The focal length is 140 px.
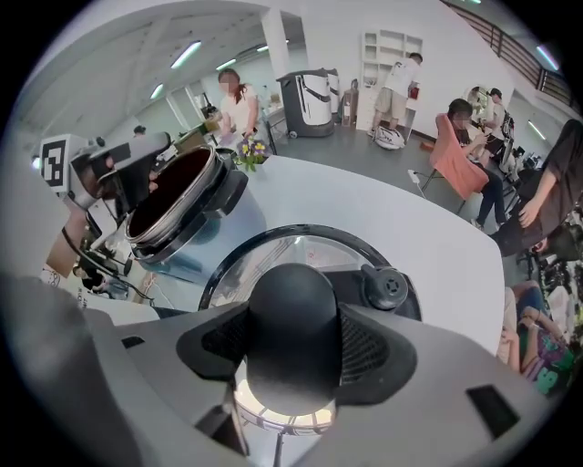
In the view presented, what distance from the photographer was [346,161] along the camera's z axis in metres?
1.65

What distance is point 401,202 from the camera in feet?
1.07

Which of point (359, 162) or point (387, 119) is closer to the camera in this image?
point (359, 162)

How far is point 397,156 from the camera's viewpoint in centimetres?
160.0

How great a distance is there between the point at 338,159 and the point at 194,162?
1899mm

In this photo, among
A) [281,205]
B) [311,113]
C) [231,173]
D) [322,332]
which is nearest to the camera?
[322,332]

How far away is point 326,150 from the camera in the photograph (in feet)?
6.07

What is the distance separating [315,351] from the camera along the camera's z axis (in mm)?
76

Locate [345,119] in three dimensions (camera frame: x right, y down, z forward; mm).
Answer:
(939, -2205, 2087)

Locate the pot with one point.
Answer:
[178, 196]

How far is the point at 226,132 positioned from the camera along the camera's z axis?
113.7cm

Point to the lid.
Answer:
(291, 251)

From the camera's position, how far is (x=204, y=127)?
4.37 metres

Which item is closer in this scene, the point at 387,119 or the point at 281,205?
the point at 281,205

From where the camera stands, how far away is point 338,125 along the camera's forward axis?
7.410ft

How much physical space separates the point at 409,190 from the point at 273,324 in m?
1.89

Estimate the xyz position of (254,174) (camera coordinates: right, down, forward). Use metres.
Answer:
(-0.158, -0.230, 0.483)

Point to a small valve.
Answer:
[387,287]
